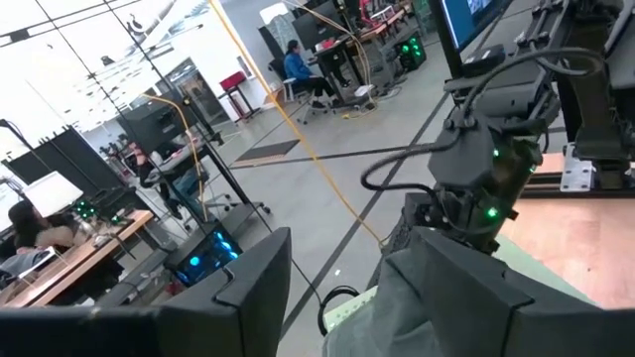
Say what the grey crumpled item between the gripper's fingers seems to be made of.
It seems to be made of soft fabric.
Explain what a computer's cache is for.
A cache keeps frequently used data close at hand so the computer can get to it faster.
depth from camera for point column 364, row 141
Give it in feet.
12.6 ft
Distance of point column 356, row 83 from the lens? Give it in feet.
17.0 ft
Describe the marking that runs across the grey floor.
Long dark straight lines
From where the camera sits, does point column 161, row 146 lie nearer than the seated person at column 297, row 64?
Yes
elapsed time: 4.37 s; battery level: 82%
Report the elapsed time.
The elapsed time is 4.37 s.
Is point column 333, row 74 out past 7 ft from the camera?
Yes
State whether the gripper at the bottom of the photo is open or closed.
The gripper is open, with a gap between its two fingers.
